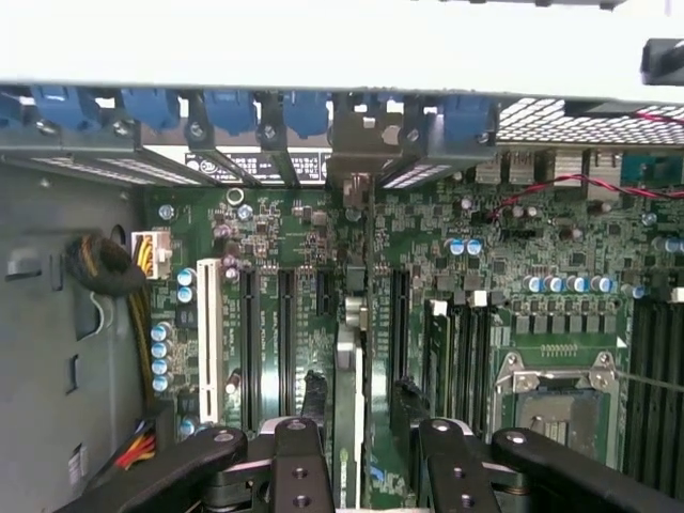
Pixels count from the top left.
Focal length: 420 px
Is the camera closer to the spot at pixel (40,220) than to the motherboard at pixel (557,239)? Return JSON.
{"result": true}
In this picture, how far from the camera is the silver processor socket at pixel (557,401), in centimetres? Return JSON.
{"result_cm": 24.3}
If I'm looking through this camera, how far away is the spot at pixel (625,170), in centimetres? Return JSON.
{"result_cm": 22.9}
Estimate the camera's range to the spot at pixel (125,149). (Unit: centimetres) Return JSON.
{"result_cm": 11.6}
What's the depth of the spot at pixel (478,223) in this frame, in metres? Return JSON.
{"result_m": 0.230}
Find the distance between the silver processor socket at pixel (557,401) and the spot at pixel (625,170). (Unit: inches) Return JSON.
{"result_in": 5.3}
